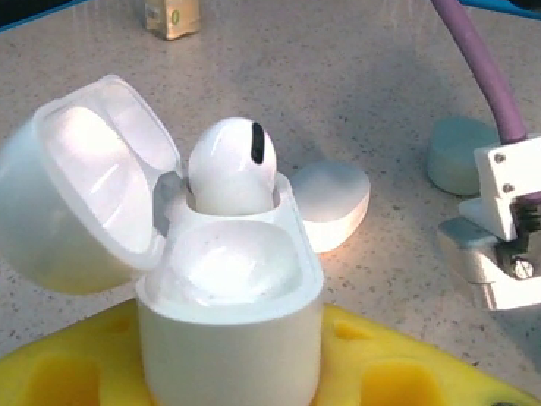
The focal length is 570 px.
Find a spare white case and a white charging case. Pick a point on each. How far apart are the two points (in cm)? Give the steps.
Spare white case: at (333, 204), depth ≈ 29.2 cm
White charging case: at (227, 320), depth ≈ 5.5 cm
Difference in the image plane ≈ 5.8 cm
Depth difference = 29.2 - 5.5 = 23.7 cm
Distance = √(difference in the image plane² + depth difference²) = √(5.8² + 23.7²) = 24.4 cm
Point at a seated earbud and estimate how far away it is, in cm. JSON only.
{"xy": [230, 163], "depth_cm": 8.9}
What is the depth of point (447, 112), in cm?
42.7
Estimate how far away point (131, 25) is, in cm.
57.3
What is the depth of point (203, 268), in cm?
6.3
